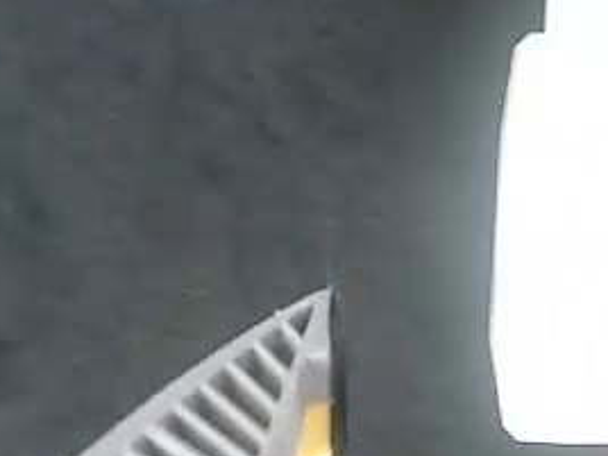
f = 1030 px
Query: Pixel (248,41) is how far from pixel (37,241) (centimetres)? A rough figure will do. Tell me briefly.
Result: About 4 cm.
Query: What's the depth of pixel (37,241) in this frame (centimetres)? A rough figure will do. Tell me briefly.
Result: 16 cm or so.
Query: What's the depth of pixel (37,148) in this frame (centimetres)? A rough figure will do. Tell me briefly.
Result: I'd say 15 cm.
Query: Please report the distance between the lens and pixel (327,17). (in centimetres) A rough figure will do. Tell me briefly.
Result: Depth: 14 cm.
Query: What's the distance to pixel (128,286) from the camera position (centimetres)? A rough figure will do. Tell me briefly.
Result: The camera is 16 cm from pixel (128,286).
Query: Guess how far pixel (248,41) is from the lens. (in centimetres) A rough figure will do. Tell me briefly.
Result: It's about 14 cm away.
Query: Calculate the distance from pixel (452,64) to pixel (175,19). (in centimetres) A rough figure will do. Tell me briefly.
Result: The distance is about 4 cm.
